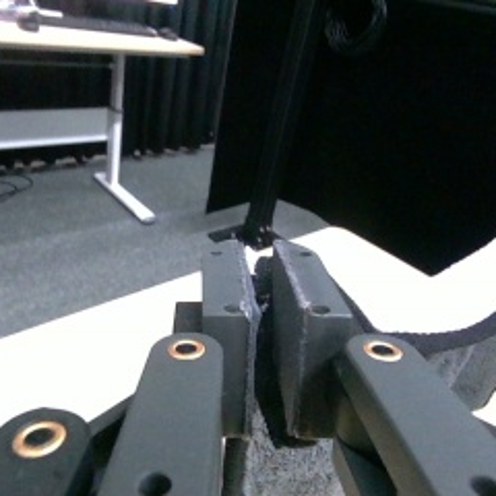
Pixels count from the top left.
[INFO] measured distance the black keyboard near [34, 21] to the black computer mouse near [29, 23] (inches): 0.8
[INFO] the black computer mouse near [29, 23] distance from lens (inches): 54.3
